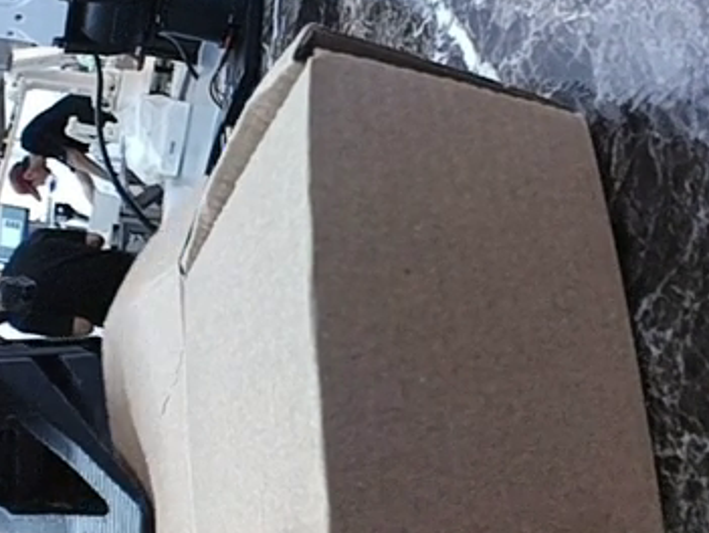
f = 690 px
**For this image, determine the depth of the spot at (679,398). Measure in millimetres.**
approximately 104 mm

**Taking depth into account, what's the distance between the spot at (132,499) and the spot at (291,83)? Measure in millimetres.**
approximately 146 mm

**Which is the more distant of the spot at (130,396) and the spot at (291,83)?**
the spot at (130,396)

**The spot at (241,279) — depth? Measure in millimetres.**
approximately 128 mm

